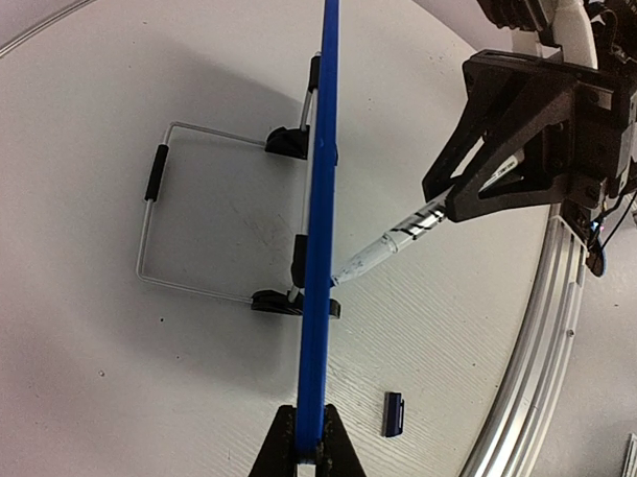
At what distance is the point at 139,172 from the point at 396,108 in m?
0.318

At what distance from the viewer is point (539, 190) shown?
0.503ft

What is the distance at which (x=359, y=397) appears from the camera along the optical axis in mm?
290

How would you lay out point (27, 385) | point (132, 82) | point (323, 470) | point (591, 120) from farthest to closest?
point (132, 82), point (27, 385), point (591, 120), point (323, 470)

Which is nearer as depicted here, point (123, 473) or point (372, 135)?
point (123, 473)

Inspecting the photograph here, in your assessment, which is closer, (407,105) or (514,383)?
(514,383)

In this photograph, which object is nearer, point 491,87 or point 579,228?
point 491,87

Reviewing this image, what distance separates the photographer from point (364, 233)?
13.74 inches

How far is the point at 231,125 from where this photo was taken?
1.120 ft

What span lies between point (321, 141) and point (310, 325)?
4.8 centimetres

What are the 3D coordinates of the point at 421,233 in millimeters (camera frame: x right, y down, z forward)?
(43, -2, 146)

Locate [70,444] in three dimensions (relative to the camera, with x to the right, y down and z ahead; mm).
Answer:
(-192, 161, 197)

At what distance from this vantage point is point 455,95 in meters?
0.494

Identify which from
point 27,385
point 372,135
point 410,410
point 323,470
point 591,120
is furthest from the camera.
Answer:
point 372,135

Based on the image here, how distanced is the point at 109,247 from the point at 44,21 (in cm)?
35.2

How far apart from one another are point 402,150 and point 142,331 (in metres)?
0.336

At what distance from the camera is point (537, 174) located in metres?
0.157

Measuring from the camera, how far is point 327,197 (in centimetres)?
8.8

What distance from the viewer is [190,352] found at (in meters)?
0.258

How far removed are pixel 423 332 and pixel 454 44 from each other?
20.93 inches

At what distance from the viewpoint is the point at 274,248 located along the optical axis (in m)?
0.312

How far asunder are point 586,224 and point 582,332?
194mm

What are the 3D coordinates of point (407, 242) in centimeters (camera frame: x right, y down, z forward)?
(3.7, 0.2, 14.4)
